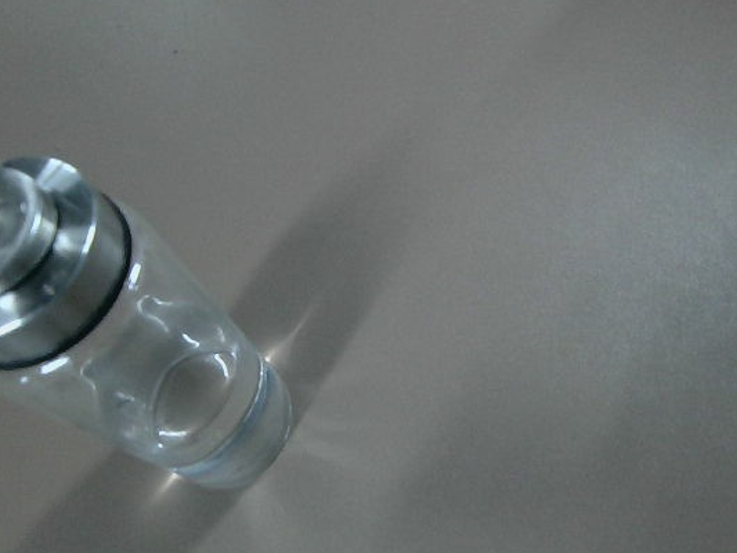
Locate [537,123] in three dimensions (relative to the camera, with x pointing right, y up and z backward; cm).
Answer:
(9.0, 8.1, -33.9)

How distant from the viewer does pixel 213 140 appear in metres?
0.371

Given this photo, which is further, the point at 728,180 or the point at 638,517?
the point at 728,180

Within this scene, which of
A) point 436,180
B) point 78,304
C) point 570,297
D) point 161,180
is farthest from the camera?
point 161,180

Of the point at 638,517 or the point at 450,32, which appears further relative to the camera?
the point at 450,32

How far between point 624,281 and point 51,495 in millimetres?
281

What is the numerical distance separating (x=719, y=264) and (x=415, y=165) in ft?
0.504

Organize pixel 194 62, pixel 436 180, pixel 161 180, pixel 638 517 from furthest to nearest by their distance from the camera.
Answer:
pixel 194 62 > pixel 161 180 > pixel 436 180 > pixel 638 517

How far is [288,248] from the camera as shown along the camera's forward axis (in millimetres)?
332

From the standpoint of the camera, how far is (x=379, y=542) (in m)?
0.264

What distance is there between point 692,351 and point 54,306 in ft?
0.817

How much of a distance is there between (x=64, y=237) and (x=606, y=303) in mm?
230

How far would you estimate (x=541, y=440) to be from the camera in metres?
0.271

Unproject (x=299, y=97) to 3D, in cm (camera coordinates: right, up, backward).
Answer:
(-4.1, 10.5, -37.5)

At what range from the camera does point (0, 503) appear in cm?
29.7

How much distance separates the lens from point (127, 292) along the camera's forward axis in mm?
162

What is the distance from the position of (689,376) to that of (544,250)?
8.3cm

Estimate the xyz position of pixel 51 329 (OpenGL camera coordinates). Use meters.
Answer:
(-0.074, -0.012, -0.149)

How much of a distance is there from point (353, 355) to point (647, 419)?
13.0cm

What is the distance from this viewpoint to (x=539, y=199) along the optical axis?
0.319 meters

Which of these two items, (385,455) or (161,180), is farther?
(161,180)

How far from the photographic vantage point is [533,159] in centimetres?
33.0

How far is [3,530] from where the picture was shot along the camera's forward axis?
29.1 cm
